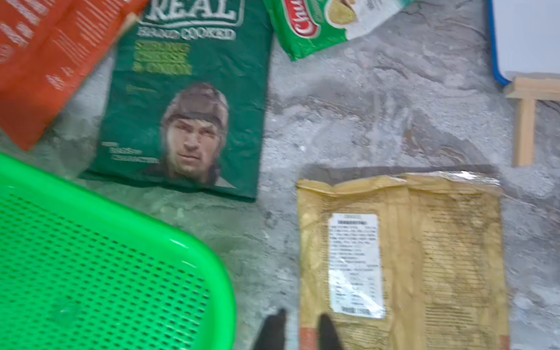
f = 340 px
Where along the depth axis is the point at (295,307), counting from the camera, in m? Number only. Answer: 0.365
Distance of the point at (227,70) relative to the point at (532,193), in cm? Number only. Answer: 35.9
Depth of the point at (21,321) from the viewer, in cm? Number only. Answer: 39.7
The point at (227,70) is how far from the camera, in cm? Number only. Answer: 39.0
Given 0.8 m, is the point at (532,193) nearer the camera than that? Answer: Yes.
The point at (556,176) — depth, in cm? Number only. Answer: 34.4
